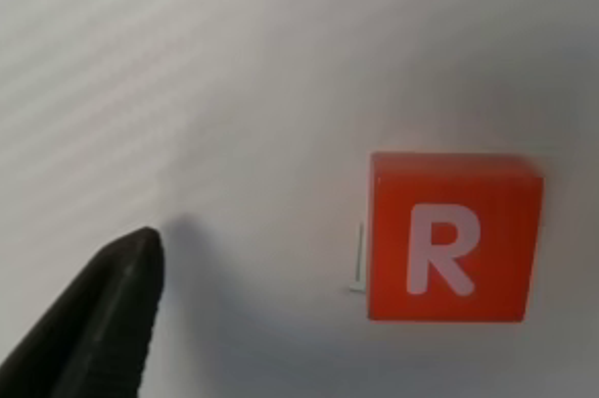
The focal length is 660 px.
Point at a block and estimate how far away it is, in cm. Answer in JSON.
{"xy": [456, 201], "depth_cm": 11.2}
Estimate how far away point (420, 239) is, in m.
0.115
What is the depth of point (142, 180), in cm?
12.8
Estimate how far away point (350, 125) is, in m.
0.123
